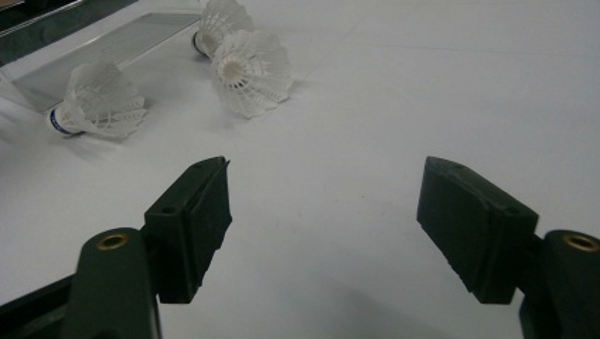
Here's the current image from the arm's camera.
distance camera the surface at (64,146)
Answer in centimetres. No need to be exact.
The z-distance from the camera to the surface at (64,146) is 27 cm.
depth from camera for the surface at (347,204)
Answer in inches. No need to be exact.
The range from the camera to the surface at (347,204) is 7 in.
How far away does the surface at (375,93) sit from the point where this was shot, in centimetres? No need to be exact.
Relative to the camera, the surface at (375,93) sits at a depth of 24 cm.
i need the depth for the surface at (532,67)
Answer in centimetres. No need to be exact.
From the viewpoint of this photo, the surface at (532,67) is 23 cm away.
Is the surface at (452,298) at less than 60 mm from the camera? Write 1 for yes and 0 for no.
0
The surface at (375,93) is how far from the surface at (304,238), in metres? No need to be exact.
A string stretched from the surface at (304,238) to the surface at (375,93) would measure 0.13 m.
